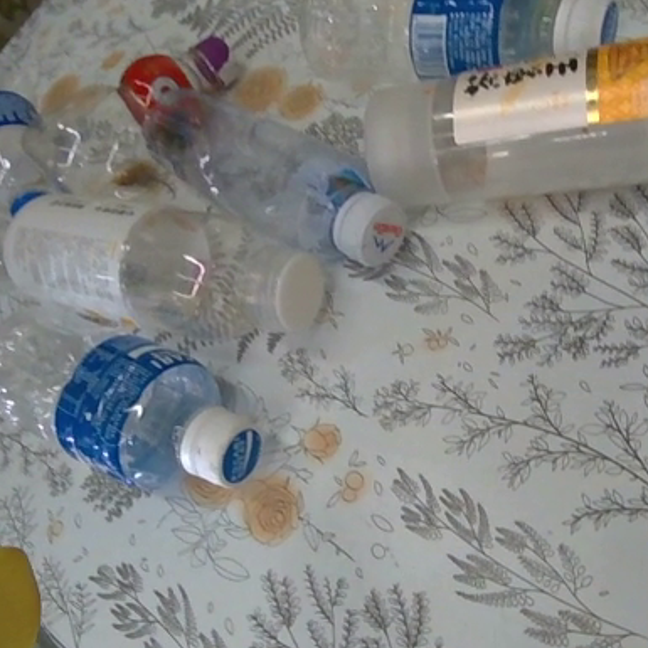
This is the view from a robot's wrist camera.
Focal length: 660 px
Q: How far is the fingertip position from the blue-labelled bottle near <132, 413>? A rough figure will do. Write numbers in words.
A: twenty-one centimetres
